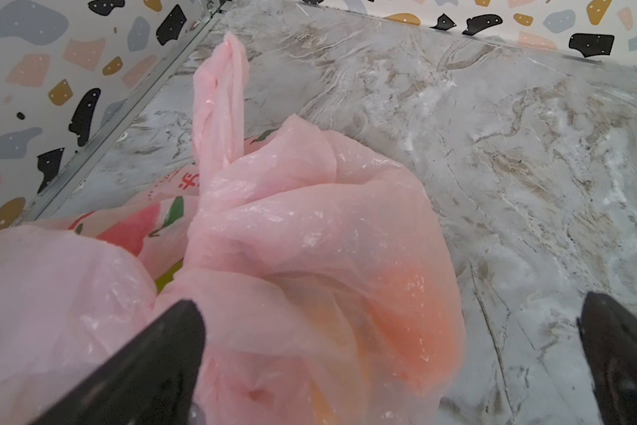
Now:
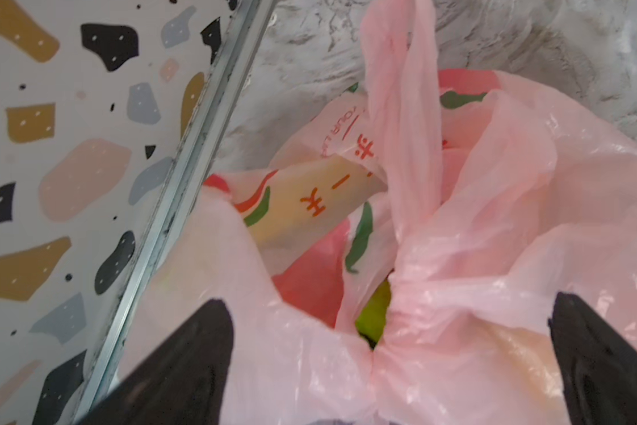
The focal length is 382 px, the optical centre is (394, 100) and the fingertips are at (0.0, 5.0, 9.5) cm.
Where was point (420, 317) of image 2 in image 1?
[210, 245]
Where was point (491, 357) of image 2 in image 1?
[264, 283]
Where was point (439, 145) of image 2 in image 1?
[242, 131]
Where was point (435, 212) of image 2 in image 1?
[230, 164]
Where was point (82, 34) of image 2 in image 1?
out of view
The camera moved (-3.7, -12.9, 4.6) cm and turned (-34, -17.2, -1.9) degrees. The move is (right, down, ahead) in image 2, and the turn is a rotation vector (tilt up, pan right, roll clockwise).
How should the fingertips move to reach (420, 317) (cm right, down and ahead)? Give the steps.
In image 1: (210, 245)
Lens distortion: small
Corrected for the turn = (210, 245) rotated by (34, 17.2, 1.9) degrees = (343, 3)
Disparity in y = 3 - 317 = -314 px
Pixels from centre = 3 - 100 = -97 px
Depth = (focal length * move down - pixels from centre * move ahead) / disparity = (382 * (-12.9) - (-97) * 4.6) / (-314) = (-4927.8 - (-446.2)) / (-314) = -4481.6 / (-314) = 14.3 cm
Right of the camera ~ 1.0 cm
Down from the camera ~ 7.6 cm
From the fingertips = (right, down, depth) - fingertips = (1.0, 7.6, 14.3) - (0.0, 5.0, 9.5) = (1.0, 2.6, 4.8) cm
Between the fingers? no
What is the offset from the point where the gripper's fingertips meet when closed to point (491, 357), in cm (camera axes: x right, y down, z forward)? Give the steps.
In image 1: (264, 283)
Lens distortion: small
Corrected for the turn = (264, 283) rotated by (34, 17.2, 1.9) degrees = (390, 37)
Disparity in y = 37 - 357 = -320 px
Pixels from centre = 37 - 100 = -63 px
Depth = (focal length * move down - pixels from centre * move ahead) / disparity = (382 * (-12.9) - (-63) * 4.6) / (-320) = (-4927.8 - (-289.8)) / (-320) = -4638 / (-320) = 14.5 cm
Right of the camera ~ 3.7 cm
Down from the camera ~ 9.1 cm
From the fingertips = (right, down, depth) - fingertips = (3.7, 9.1, 14.5) - (0.0, 5.0, 9.5) = (3.7, 4.1, 5.0) cm
Between the fingers? no
